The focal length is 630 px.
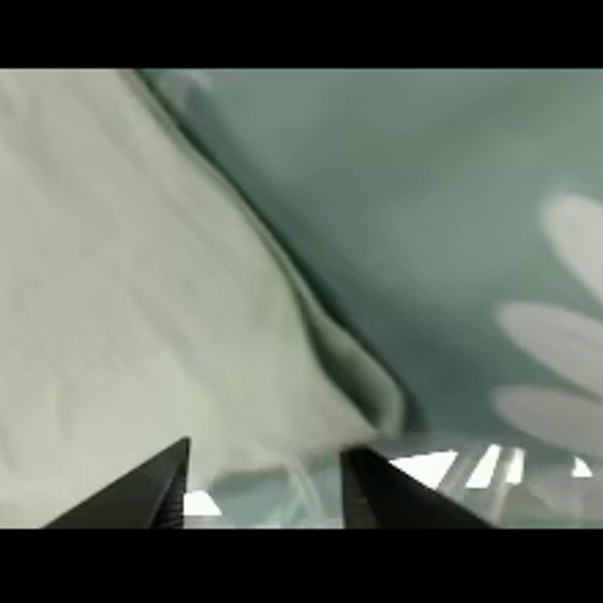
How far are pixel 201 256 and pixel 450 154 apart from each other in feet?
0.263

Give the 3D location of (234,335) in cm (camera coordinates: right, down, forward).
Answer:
(-2.0, 1.0, 19.0)

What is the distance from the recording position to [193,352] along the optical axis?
207mm

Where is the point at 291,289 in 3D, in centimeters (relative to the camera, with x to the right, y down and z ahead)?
(-0.3, -0.3, 16.7)

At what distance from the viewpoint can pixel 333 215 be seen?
148 mm

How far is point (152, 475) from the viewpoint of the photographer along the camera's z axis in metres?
0.156

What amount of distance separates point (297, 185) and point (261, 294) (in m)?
0.037

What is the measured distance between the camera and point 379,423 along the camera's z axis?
175 mm

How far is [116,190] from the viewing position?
185 millimetres

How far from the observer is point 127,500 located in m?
0.139

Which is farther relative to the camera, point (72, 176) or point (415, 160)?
point (72, 176)

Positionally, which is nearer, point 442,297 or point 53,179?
point 442,297

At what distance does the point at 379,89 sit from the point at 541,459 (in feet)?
0.305

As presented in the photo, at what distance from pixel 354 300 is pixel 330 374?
0.028 m

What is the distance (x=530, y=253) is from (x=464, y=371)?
0.117 feet

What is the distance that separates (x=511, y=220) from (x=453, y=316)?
0.027 meters

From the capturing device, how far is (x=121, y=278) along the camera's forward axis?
20.7 cm

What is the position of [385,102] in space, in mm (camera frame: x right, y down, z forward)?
(16, -39, 126)

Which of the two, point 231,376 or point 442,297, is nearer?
point 442,297

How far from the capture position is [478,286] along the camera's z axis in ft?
0.449

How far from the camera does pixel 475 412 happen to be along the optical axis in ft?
0.509
